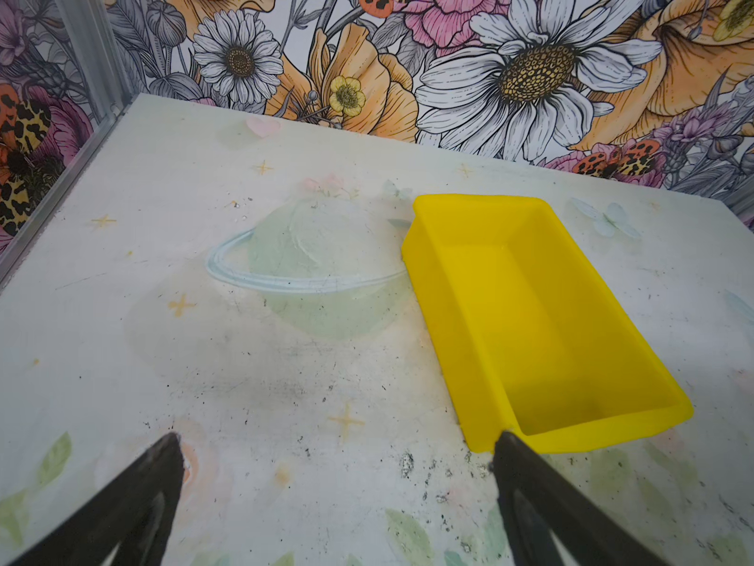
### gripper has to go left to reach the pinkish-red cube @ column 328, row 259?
I don't see any pinkish-red cube in this image.

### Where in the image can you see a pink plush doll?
I don't see a pink plush doll.

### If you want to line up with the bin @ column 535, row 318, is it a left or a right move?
Right

